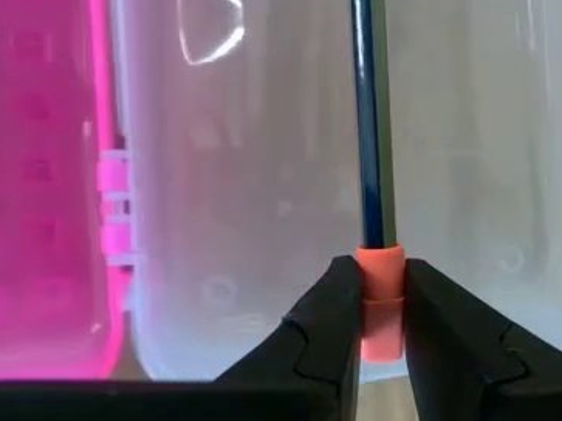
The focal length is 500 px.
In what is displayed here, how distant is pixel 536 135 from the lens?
158 millimetres

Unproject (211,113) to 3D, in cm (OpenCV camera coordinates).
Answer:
(-2.0, -2.8, 14.8)

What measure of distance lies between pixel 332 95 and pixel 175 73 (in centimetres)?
4.6

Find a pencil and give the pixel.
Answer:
[367,84]

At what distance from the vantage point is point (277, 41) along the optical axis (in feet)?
0.488

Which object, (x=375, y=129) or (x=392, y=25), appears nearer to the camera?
(x=375, y=129)

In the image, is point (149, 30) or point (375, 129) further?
point (149, 30)

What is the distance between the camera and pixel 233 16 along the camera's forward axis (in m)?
0.148

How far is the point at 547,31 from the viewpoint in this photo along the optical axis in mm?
157

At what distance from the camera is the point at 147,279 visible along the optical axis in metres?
0.147

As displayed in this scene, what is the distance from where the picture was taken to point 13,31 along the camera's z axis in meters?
0.141

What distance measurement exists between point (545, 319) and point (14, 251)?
16.1 centimetres

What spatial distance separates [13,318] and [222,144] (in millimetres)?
72

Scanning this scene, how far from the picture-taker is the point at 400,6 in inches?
5.97

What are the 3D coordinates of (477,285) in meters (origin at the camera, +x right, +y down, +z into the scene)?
(0.064, 0.024, 0.156)

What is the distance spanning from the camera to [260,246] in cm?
15.0

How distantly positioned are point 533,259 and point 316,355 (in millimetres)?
123
